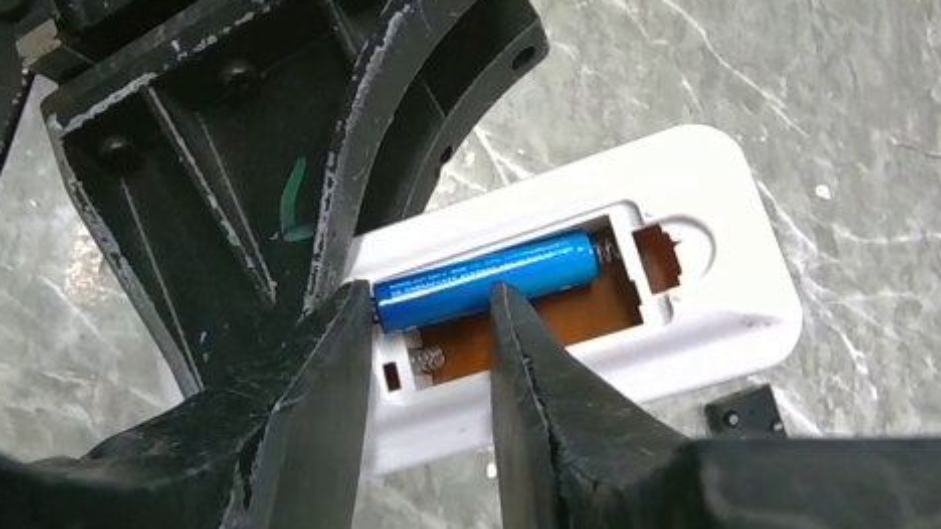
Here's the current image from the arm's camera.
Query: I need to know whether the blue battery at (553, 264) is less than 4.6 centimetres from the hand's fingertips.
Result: yes
